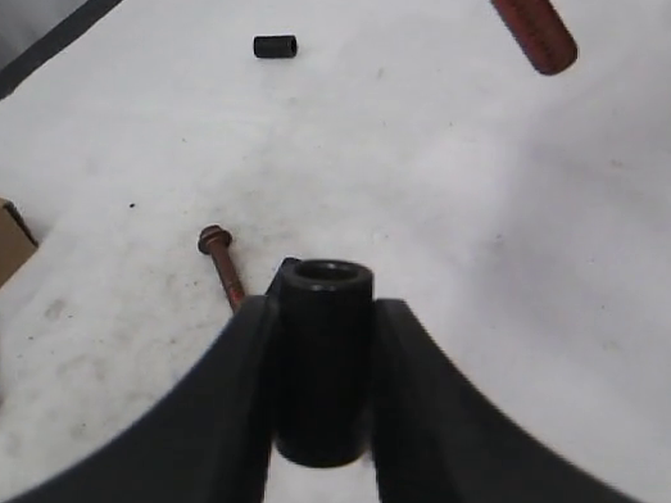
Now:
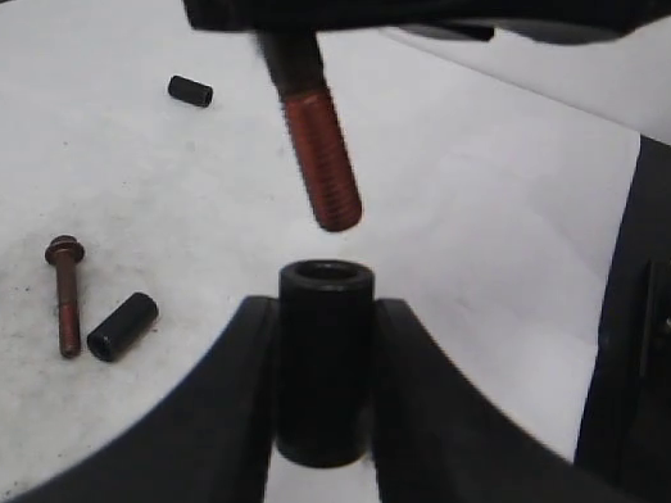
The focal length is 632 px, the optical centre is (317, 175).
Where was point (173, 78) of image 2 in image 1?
[256, 40]
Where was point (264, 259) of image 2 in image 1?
[399, 187]
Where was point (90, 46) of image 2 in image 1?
[174, 38]
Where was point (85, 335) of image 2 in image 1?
hidden
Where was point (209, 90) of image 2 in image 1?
[292, 39]
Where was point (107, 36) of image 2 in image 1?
[185, 22]
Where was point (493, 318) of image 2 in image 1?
[657, 171]
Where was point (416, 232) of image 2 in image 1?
[545, 107]
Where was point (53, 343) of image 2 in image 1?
hidden
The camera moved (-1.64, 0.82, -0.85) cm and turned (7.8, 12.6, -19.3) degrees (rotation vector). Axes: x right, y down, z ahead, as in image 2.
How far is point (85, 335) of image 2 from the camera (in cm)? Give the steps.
Same point in image 1: hidden, so can't triangulate
Depth ≈ 31.6 cm
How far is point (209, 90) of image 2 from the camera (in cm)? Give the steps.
Same point in image 1: (292, 39)
Lens distortion: small
Corrected for the turn = (292, 39) rotated by (-7.8, -12.6, 19.3) degrees = (187, 99)
Shift in x = 187 - 209 = -22 px
Pixels from centre = 187 - 317 = -130 px
Depth = (focal length × move right - pixels from centre × move ahead) / shift = (632 × (-1.64) - (-130) × (-0.85)) / (-22) = (-1036.48 - 110.5) / (-22) = -1146.98 / (-22) = 52.1 cm
